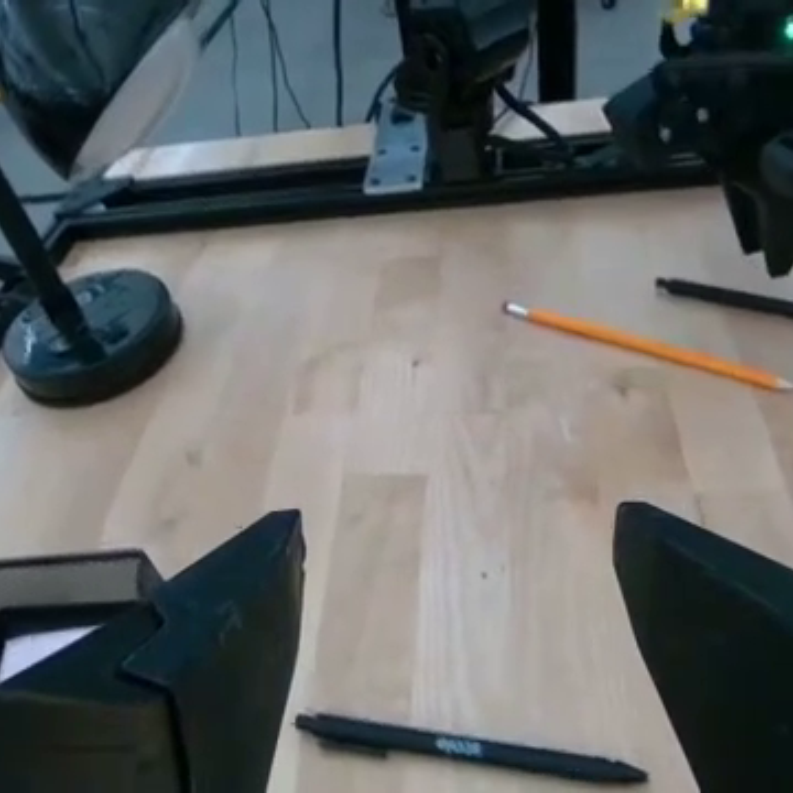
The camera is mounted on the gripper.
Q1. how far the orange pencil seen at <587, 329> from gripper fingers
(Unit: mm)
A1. 380 mm

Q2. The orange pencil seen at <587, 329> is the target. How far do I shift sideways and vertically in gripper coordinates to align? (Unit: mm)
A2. 117 mm to the right, 57 mm down

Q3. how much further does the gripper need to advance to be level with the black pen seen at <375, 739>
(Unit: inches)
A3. 5.4 in

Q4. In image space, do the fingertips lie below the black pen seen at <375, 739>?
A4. no

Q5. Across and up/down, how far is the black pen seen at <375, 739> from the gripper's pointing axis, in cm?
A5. 1.6 cm to the left, 18.1 cm down

